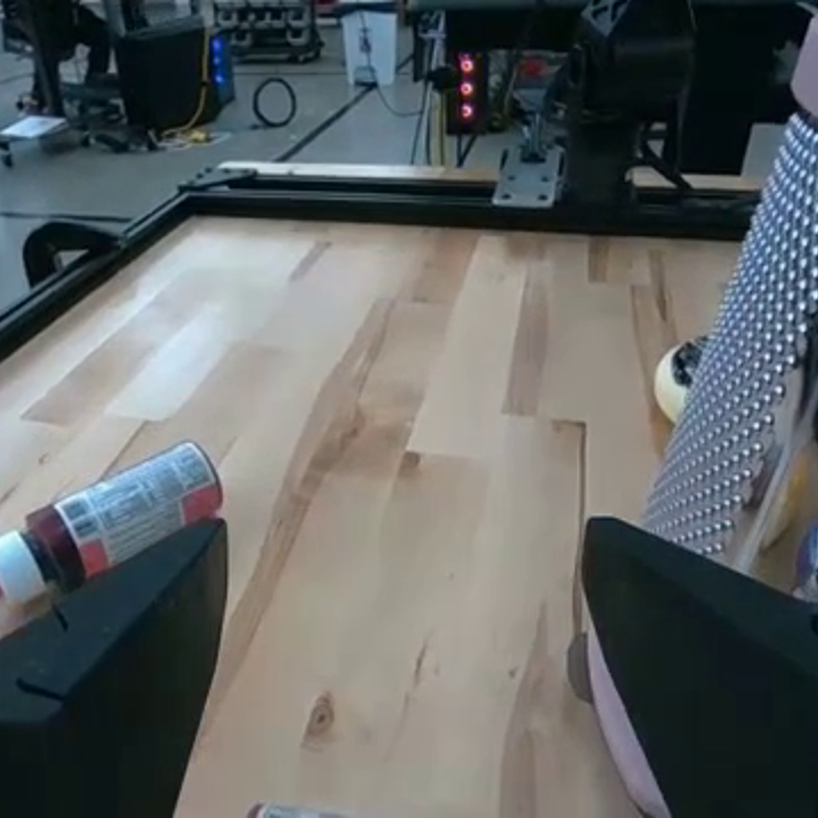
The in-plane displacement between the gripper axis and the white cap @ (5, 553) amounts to 141 mm left and 91 mm down.
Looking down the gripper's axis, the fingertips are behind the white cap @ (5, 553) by 150 mm.
